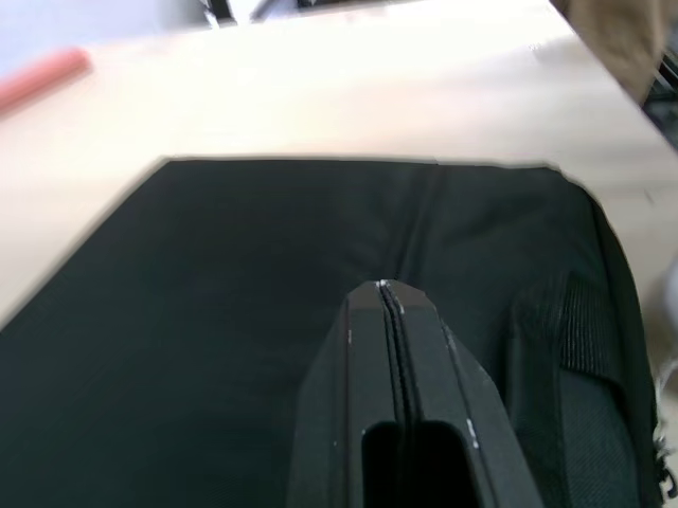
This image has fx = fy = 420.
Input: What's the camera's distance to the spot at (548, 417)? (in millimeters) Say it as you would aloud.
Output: one hundred thirty-six millimetres
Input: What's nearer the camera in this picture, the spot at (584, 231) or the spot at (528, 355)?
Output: the spot at (528, 355)
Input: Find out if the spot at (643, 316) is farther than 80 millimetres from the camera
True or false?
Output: true
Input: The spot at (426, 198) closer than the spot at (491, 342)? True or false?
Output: false
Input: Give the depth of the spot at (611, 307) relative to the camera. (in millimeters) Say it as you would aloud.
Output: one hundred sixty-three millimetres
